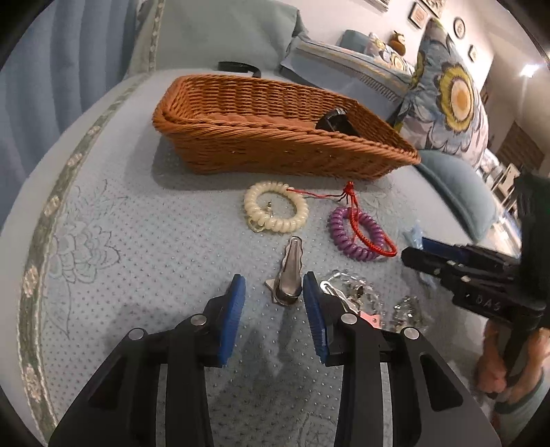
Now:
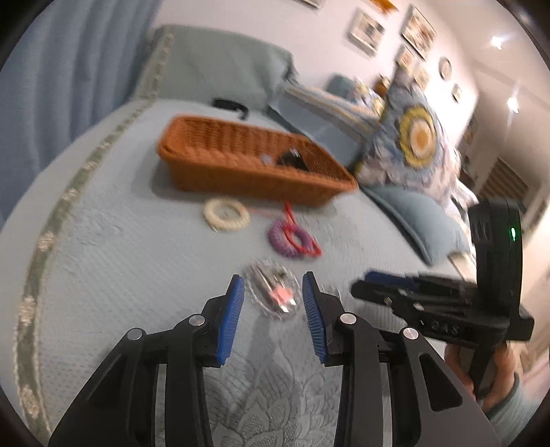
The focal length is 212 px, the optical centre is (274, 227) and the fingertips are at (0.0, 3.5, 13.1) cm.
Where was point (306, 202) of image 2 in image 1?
[362, 176]
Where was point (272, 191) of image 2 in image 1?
[320, 164]
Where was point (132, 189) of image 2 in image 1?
[126, 184]
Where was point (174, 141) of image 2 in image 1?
[179, 108]
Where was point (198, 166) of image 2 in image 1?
[217, 137]
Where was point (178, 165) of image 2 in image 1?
[189, 139]
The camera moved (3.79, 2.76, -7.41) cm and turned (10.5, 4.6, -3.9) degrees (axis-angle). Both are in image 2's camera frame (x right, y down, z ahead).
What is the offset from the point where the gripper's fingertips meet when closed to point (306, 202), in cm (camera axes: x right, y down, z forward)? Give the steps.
Match in image 1: (362, 176)
Lens distortion: too large to triangulate
Estimated depth: about 31.9 cm
Right of the camera: about 4.9 cm
Down from the camera: about -3.9 cm
Offset = (right, down, depth) - fingertips = (4.9, -3.9, 31.9) - (0.0, 3.5, 13.1) = (4.9, -7.4, 18.8) cm
Would the fingertips close on that exact spot? no
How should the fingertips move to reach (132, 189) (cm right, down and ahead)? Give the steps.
Match in image 1: (126, 184)
Lens distortion: too large to triangulate
Estimated depth: about 22.8 cm
Right of the camera: about -18.6 cm
Down from the camera: about -4.9 cm
Offset = (right, down, depth) - fingertips = (-18.6, -4.9, 22.8) - (0.0, 3.5, 13.1) = (-18.6, -8.4, 9.7) cm
Would the fingertips close on that exact spot? no
